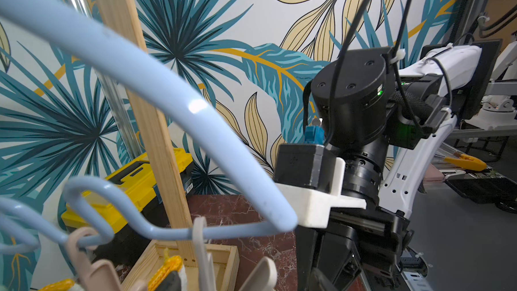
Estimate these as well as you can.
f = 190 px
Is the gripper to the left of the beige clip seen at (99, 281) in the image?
no

